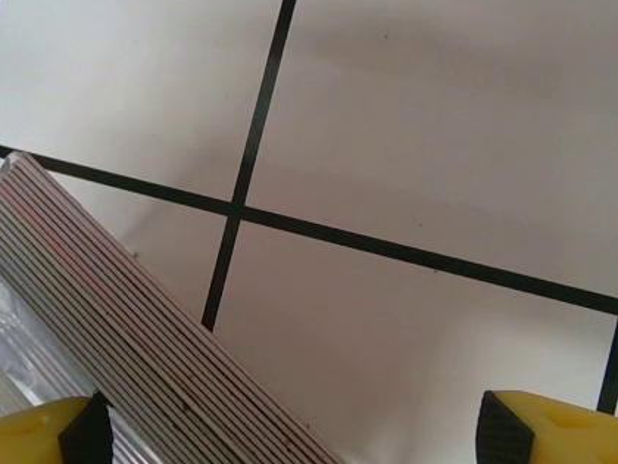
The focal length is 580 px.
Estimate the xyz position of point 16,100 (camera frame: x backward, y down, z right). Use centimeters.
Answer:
(-17.7, -4.1, -9.2)

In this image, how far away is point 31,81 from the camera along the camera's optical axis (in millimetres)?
176

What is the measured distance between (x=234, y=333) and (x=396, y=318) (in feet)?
0.143

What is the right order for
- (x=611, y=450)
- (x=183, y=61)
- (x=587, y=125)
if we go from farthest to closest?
(x=183, y=61)
(x=587, y=125)
(x=611, y=450)

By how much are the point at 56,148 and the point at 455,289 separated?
123 mm

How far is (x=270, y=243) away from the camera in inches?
6.21

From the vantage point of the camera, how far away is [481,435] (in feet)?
0.308

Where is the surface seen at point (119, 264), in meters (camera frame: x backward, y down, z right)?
(-0.086, 0.005, -0.028)

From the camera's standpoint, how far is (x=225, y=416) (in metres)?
0.079

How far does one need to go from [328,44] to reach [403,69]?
0.022 m

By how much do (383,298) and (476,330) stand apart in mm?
24

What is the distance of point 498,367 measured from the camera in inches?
5.68

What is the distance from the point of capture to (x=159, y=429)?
0.256 feet

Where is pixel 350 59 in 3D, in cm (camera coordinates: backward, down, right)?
(-15.5, -4.6, 1.1)

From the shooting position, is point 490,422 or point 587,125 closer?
point 490,422

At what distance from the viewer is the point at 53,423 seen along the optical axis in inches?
3.10

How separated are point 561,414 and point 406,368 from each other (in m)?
0.068

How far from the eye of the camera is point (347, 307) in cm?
15.3

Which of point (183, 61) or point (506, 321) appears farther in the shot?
point (183, 61)

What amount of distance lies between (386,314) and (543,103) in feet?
0.214

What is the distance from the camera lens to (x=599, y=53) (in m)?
0.143

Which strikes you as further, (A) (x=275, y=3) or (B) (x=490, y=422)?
(A) (x=275, y=3)

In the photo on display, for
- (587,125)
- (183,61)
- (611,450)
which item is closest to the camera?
(611,450)
